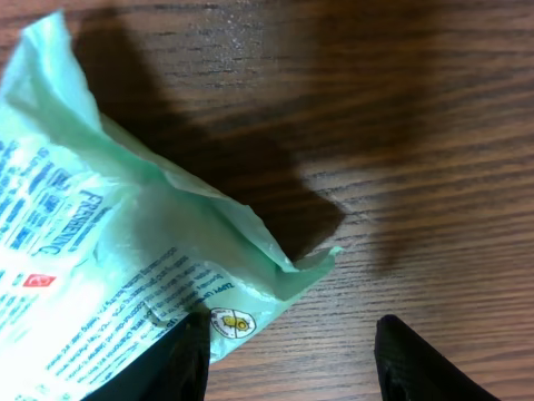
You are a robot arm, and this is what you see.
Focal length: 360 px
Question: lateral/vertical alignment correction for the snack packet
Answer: Left 4.4 cm and up 2.7 cm

